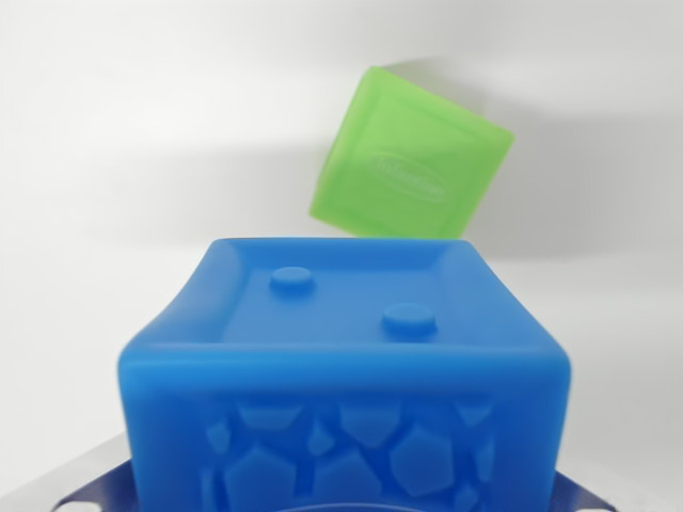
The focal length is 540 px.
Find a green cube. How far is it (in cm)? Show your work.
Pixel: (413, 160)
Endpoints: (337, 137), (476, 205)
Size in the image = √((476 - 337)² + (205 - 137)²) = 155 px
True size ≈ 5.3 cm
Distance from the camera = focal length · true size / size in the image = 540 · 5.3 / 155 = 18.5 cm
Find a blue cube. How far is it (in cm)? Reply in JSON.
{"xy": [326, 372], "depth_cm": 6.7}
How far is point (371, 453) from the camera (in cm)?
7.2
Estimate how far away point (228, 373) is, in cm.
6.7
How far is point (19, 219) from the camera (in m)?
0.243
